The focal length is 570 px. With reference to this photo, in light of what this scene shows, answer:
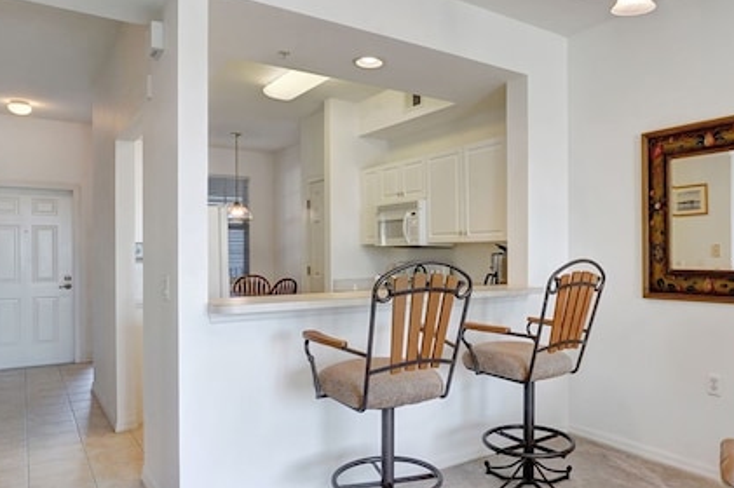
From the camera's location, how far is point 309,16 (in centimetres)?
282

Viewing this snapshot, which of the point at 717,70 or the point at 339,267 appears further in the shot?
the point at 339,267

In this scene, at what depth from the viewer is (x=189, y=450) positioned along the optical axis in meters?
2.47

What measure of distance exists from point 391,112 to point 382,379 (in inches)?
136

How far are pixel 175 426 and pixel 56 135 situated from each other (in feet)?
17.4

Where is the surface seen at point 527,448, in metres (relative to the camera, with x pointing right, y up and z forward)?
(0.83, -1.06, 2.81)

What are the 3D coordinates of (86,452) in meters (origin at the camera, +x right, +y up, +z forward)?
(-1.72, -1.30, 3.63)

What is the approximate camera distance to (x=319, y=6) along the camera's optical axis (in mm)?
2836

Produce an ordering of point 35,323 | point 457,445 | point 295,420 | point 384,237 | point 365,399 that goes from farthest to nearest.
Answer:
point 35,323, point 384,237, point 457,445, point 295,420, point 365,399

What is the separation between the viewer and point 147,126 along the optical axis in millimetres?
3039

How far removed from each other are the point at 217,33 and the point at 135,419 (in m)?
2.67

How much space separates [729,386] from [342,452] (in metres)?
2.07

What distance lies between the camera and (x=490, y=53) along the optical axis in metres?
3.42

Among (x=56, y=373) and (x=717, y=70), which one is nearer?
(x=717, y=70)

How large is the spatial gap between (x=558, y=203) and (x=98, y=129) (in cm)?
368

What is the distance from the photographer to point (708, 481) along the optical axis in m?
2.79

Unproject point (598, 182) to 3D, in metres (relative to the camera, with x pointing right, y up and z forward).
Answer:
(1.49, 0.39, 3.54)

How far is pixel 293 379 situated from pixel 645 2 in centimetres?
216

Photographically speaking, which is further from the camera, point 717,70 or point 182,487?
point 717,70

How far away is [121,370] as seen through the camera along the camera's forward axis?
406 centimetres

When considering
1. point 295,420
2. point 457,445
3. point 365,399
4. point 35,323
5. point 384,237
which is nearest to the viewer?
point 365,399

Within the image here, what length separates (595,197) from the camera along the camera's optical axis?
3557mm

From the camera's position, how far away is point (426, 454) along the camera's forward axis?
3.12 m
